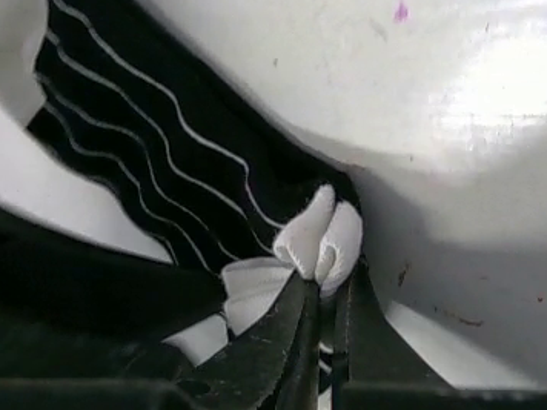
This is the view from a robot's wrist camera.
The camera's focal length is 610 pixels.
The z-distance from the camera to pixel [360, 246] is 13.4 cm.
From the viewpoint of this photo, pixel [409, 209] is 12.8 cm away.
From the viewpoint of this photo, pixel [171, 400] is 3.7 cm away.
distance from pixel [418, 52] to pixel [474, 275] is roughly 4.7 cm
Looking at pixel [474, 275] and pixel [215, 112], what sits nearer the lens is pixel [474, 275].
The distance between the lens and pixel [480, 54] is 9.8 cm.
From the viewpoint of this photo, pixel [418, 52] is 10.8 cm away.
